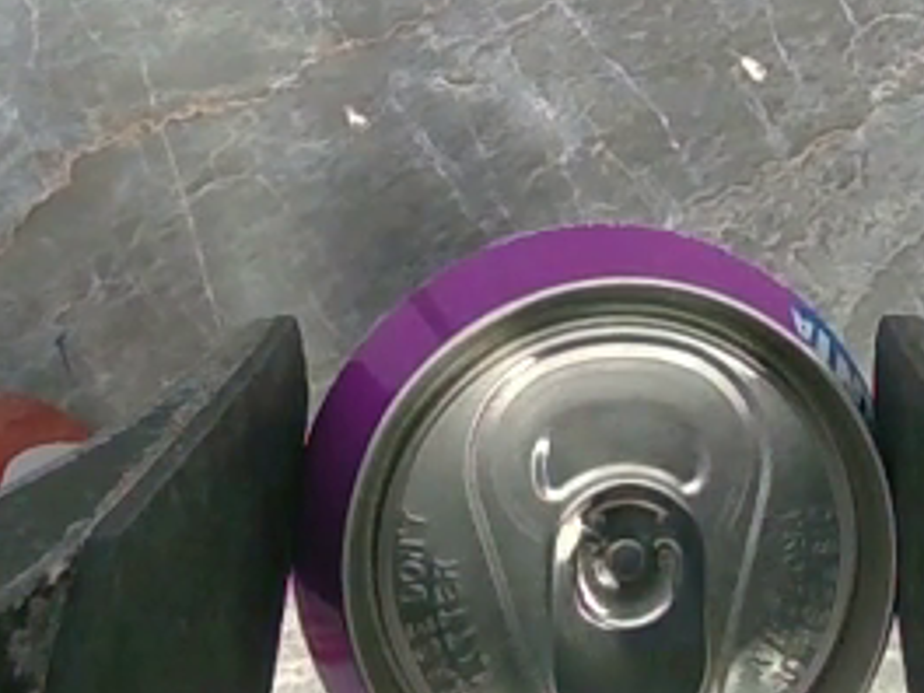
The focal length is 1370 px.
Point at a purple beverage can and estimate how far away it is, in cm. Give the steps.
Pixel: (596, 558)
Edges: (306, 505), (895, 564)
Size in pixels = √((895 − 306)² + (564 − 505)²) = 592 px
Real size ≈ 5.8 cm
Distance from the camera = focal length × real size ÷ size in pixels = 1370 × 5.8 ÷ 592 = 13.4 cm
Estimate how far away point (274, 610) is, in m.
0.129
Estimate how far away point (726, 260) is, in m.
0.141
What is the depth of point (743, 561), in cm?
13.2
